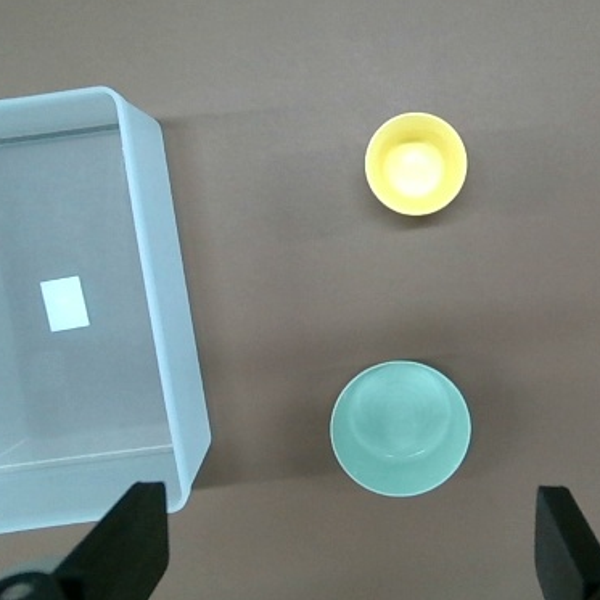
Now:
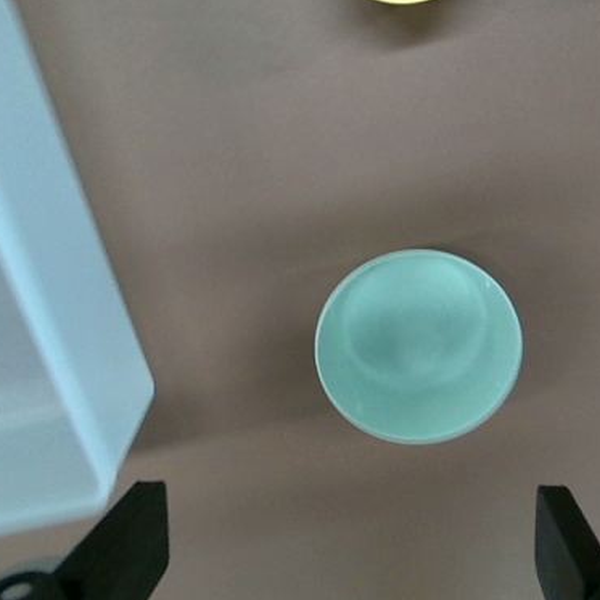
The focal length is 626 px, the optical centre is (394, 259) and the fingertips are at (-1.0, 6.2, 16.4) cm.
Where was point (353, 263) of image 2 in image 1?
[361, 367]
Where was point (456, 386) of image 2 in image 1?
[425, 461]
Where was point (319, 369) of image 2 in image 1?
[332, 439]
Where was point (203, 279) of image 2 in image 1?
[258, 367]
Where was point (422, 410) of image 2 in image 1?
[399, 476]
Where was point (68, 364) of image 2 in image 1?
[176, 412]
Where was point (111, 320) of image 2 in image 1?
[195, 389]
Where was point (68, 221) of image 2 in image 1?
[181, 318]
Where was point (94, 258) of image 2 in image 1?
[190, 345]
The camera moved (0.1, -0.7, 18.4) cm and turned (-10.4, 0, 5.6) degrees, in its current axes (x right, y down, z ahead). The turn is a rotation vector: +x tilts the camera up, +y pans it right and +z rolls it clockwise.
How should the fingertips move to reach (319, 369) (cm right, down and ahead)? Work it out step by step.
Same point in image 1: (332, 439)
Lens distortion: small
Without the rotation = (332, 439) rotated by (10.4, 0, -5.6) degrees = (346, 326)
Parallax in y = 326 − 369 = -43 px
Pixels from centre = 326 − 259 = 67 px
Depth = (focal length × move down − pixels from centre × move ahead) ÷ parallax = (626 × (-0.7) − 67 × 18.4) ÷ (-43) = (-438.2 − 1232.8) ÷ (-43) = -1671 ÷ (-43) = 38.9 cm
Right of the camera = (x − centre x) × depth ÷ focal length = (319 − 394) × 38.9 ÷ 626 = -4.7 cm
Down from the camera = (y − centre y) × depth ÷ focal length = (369 − 259) × 38.9 ÷ 626 = 6.8 cm
Offset = (right, down, depth) − fingertips = (-4.7, 6.8, 38.9) − (-1.0, 6.2, 16.4) = (-3.7, 0.6, 22.5) cm
If I closed now, would that point be between the fingertips? no
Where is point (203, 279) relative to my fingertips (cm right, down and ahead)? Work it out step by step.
Same point in image 1: (258, 367)
Lens distortion: small
Without the rotation = (258, 367) rotated by (10.4, 0, -5.6) degrees = (266, 265)
Parallax in x = 266 − 203 = 63 px
Pixels from centre = 266 − 394 = -128 px
Depth = (focal length × move right − pixels from centre × move ahead) ÷ parallax = (626 × 0.1 − (-128) × 18.4) ÷ 63 = (62.6 − (-2355.2)) ÷ 63 = 2417.8 ÷ 63 = 38.4 cm
Right of the camera = (x − centre x) × depth ÷ focal length = (203 − 394) × 38.4 ÷ 626 = -11.7 cm
Down from the camera = (y − centre y) × depth ÷ focal length = (279 − 259) × 38.4 ÷ 626 = 1.2 cm
Offset = (right, down, depth) − fingertips = (-11.7, 1.2, 38.4) − (-1.0, 6.2, 16.4) = (-10.7, -5.0, 22.0) cm
If I closed now, would that point be between the fingertips? no
